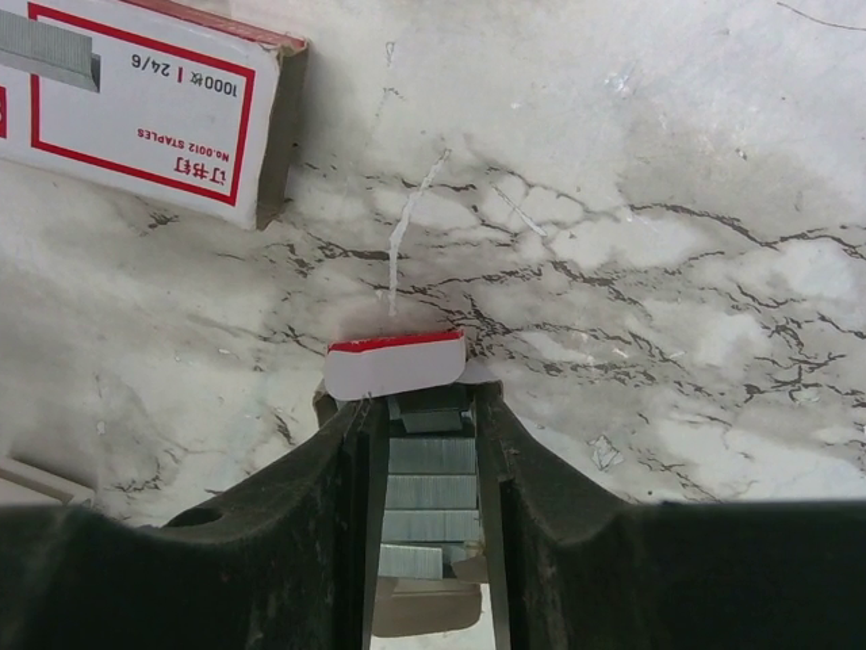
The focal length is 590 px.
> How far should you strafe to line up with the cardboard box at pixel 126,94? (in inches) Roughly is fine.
2 inches to the left
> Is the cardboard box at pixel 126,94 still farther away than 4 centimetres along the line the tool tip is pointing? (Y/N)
N
